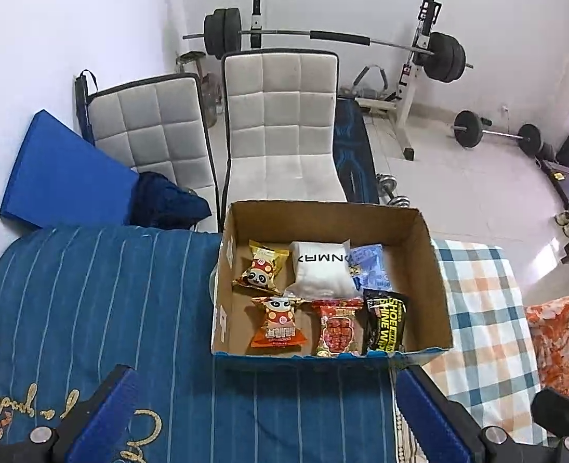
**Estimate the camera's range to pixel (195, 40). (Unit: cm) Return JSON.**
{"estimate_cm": 175.4}

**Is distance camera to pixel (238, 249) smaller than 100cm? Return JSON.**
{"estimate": true}

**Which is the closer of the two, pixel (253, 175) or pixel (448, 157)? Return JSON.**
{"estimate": "pixel (253, 175)"}

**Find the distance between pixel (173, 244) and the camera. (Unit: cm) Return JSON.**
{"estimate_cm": 58.5}

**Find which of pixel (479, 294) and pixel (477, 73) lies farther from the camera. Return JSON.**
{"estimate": "pixel (477, 73)"}

